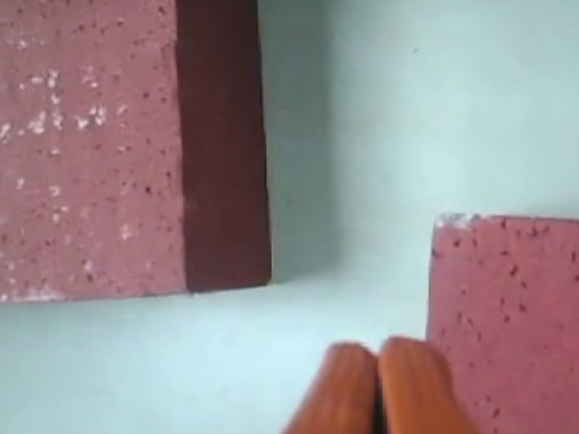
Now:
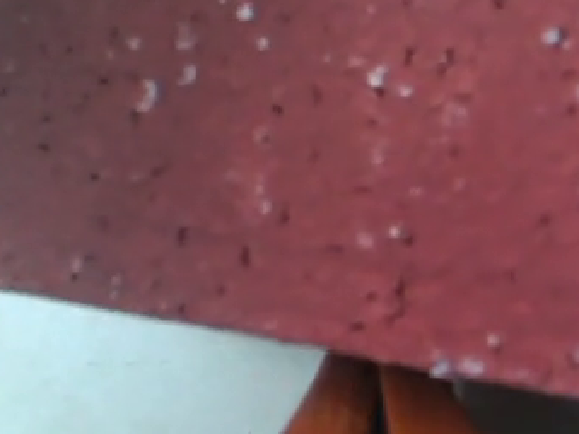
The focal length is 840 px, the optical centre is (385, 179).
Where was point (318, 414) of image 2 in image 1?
on the gripper
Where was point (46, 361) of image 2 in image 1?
out of view
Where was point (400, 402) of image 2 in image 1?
on the gripper
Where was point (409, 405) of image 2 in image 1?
on the gripper
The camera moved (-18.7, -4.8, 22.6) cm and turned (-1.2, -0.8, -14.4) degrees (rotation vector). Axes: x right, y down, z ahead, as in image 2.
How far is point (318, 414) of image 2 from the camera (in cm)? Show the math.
Same point in image 1: it moves with the camera, so can't triangulate
Depth by eye: about 9.2 cm
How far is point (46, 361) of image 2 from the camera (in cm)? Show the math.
Same point in image 1: out of view, so can't triangulate
Depth by eye: about 16.7 cm
